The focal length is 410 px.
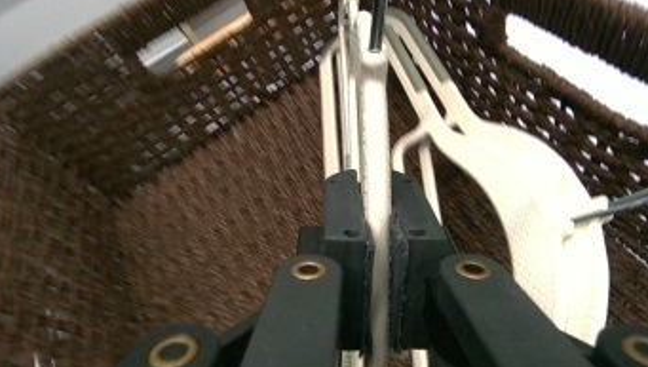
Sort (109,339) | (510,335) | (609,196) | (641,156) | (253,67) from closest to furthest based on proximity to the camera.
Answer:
(510,335) < (641,156) < (609,196) < (109,339) < (253,67)

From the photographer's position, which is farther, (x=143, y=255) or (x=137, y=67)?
(x=143, y=255)

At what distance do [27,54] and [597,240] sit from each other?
1.445 meters

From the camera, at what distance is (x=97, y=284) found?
0.803 feet

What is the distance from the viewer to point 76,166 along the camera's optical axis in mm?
287

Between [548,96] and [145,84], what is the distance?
24.5cm

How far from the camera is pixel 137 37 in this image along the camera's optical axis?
25.6 cm

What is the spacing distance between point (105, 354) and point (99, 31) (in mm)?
184

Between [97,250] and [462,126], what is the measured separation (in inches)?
9.17

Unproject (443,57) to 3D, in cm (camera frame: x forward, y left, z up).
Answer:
(26.2, -7.7, 8.0)

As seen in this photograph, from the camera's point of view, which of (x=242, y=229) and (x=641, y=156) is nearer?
(x=641, y=156)

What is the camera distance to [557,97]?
0.197 m

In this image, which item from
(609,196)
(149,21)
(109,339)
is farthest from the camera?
(149,21)

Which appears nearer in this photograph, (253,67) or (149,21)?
(149,21)

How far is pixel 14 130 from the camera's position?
0.789ft

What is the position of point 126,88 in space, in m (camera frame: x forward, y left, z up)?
(0.273, 0.131, 0.063)

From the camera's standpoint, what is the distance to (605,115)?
6.96 inches

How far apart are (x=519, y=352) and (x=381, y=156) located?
1.82 inches

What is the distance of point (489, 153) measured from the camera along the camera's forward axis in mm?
174

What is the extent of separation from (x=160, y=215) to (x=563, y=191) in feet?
0.856

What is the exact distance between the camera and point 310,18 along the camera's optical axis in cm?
30.8

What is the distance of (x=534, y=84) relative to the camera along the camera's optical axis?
20.5cm

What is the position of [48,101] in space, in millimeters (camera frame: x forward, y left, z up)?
(253, 170, 51)
